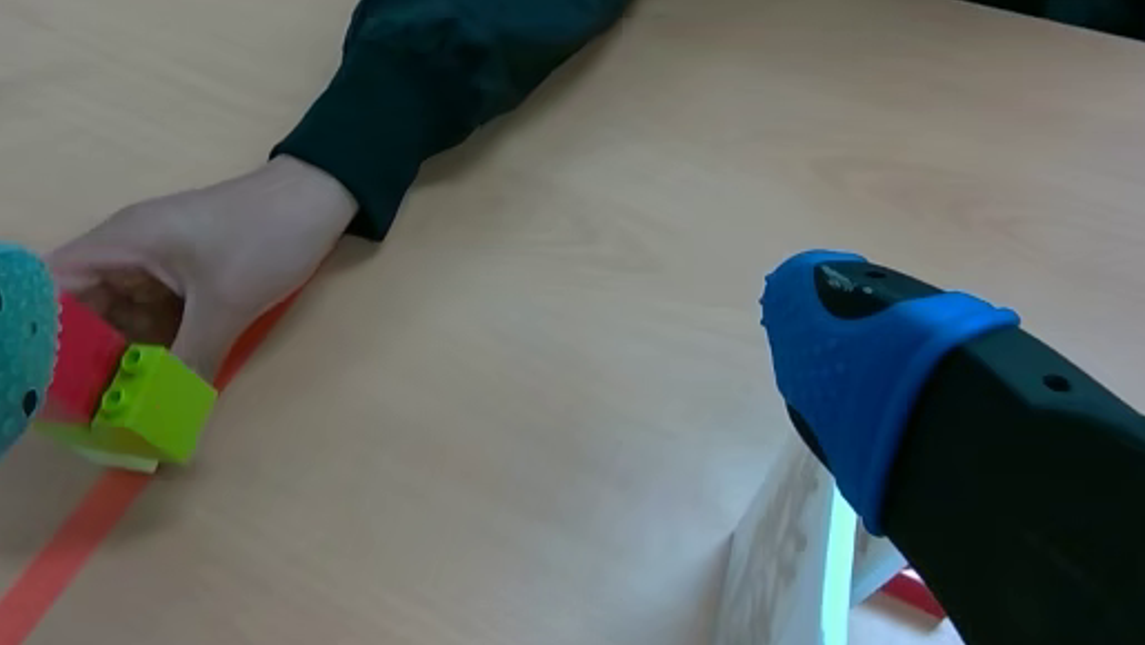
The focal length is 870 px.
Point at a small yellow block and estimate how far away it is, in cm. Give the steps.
Pixel: (156, 405)
Edge pixels: (134, 455), (178, 360)
Apparent span = sqrt((178 - 134)^2 + (455 - 360)^2) = 105 px
Actual span: about 4.2 cm
Distance from the camera = focal length * actual span / apparent span = 870 * 4.2 / 105 = 34.8 cm
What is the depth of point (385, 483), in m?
0.376
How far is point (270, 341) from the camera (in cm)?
42.1
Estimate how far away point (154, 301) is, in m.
0.392
